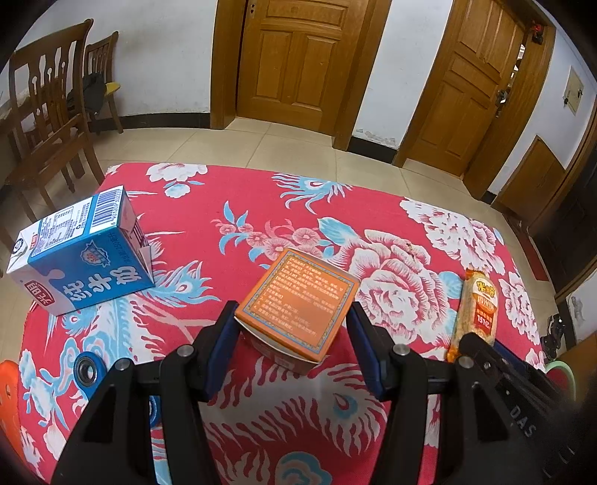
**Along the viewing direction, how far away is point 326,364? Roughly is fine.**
13cm.

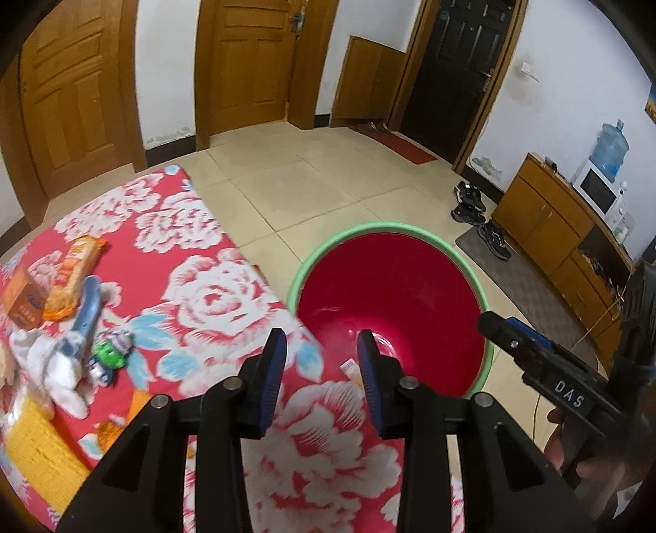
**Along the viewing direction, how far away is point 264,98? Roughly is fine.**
164cm.

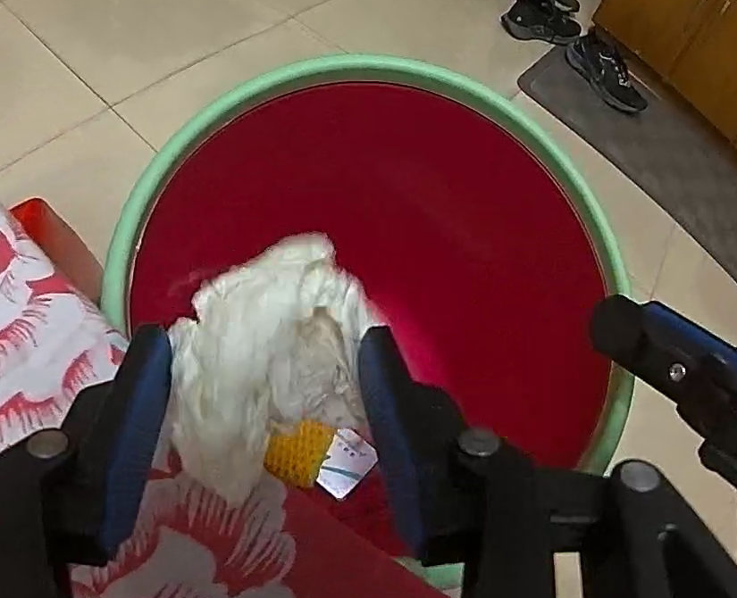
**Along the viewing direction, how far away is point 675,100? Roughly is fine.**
141cm.

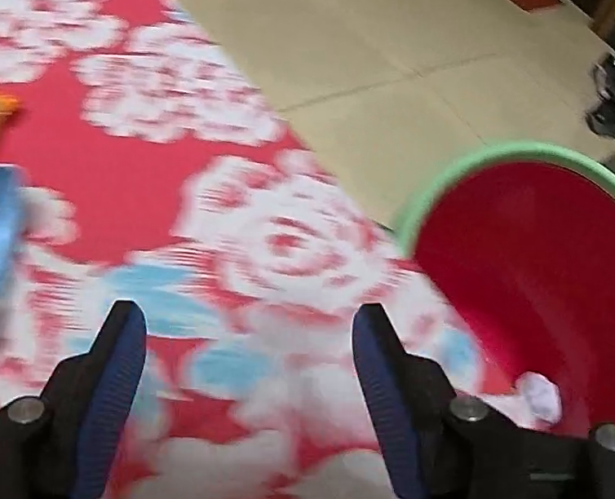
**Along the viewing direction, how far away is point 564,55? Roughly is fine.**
161cm.

